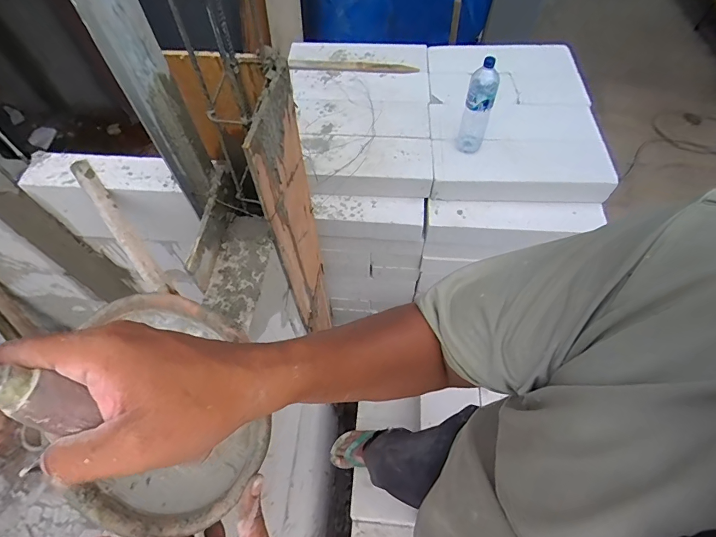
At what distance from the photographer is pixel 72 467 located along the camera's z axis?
0.653 ft

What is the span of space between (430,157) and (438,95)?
31.9cm

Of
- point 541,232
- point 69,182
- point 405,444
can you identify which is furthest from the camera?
point 541,232

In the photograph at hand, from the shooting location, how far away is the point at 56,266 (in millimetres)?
1203

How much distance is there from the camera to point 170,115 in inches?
25.56

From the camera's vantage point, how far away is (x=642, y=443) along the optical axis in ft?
0.669

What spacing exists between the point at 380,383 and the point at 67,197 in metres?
0.906

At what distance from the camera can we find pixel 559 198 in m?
1.348

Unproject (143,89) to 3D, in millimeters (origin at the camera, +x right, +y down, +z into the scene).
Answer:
(-348, -291, 642)

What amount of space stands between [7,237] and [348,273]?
3.542 feet

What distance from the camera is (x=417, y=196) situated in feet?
4.492

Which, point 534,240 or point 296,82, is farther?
point 296,82

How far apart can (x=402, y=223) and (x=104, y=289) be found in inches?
39.46

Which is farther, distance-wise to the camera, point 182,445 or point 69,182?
point 69,182

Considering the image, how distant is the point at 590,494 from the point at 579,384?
6.3 centimetres

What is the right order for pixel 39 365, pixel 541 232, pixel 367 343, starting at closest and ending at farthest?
pixel 39 365
pixel 367 343
pixel 541 232

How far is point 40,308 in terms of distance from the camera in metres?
1.555

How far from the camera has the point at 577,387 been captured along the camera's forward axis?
0.760ft

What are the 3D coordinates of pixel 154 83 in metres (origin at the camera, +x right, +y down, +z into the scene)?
(-0.311, -0.283, 0.605)

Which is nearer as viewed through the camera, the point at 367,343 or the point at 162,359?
the point at 162,359

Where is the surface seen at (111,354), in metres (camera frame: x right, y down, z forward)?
(-0.134, 0.046, 0.215)

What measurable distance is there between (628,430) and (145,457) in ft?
0.830

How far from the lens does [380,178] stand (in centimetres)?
132.0
